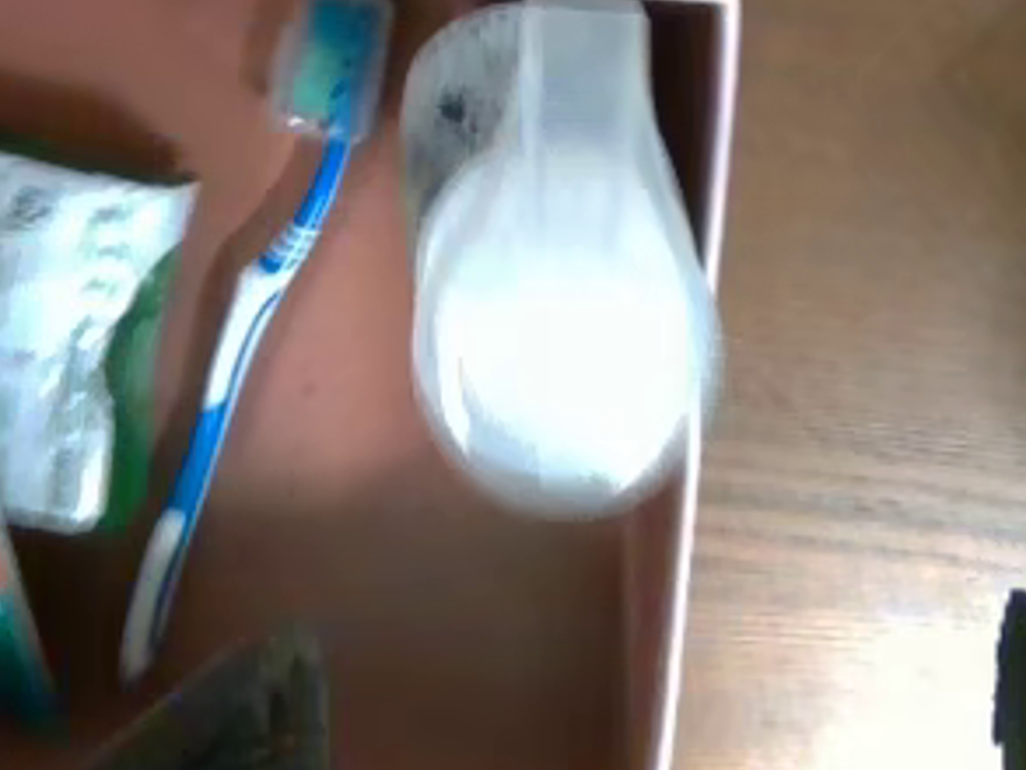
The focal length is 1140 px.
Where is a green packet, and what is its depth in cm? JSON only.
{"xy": [43, 236], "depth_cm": 25.1}
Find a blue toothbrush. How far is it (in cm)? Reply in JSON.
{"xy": [330, 61], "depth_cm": 27.2}
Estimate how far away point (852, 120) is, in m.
0.297
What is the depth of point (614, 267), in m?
0.131
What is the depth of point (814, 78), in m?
0.294
